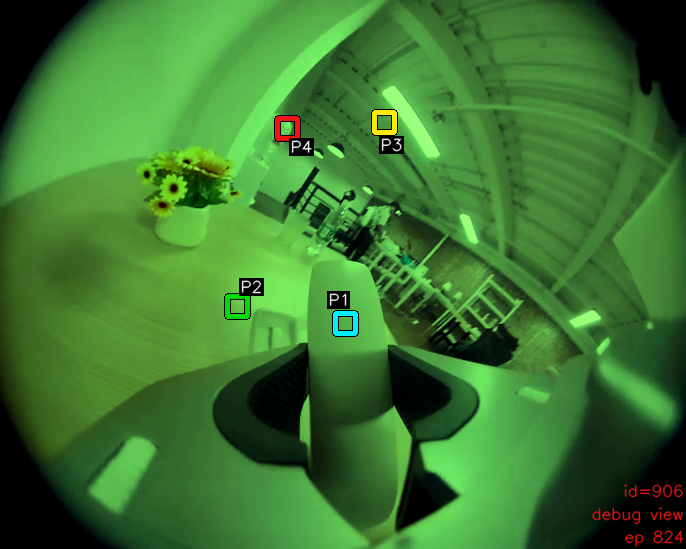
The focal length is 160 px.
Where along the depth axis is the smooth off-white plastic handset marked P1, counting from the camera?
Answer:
Its depth is about 0.095 metres.
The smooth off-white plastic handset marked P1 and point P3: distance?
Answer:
approx 4.008 metres
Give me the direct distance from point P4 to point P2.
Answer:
About 1.724 metres.
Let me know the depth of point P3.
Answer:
The depth is 2.576 metres.
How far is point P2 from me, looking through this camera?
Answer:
Depth: 0.235 metres.
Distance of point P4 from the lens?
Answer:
1.184 metres, roughly.
